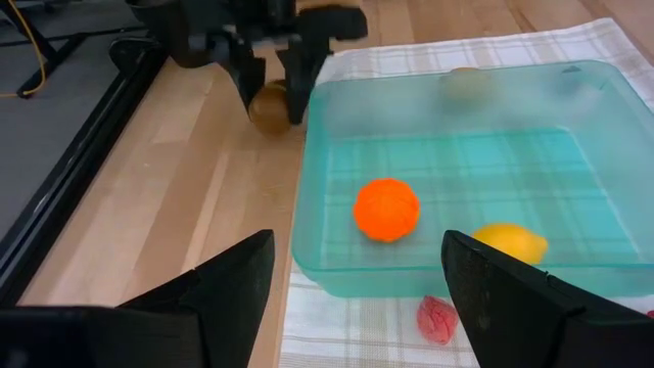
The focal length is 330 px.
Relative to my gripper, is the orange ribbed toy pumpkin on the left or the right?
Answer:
right
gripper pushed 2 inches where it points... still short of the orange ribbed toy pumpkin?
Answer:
yes
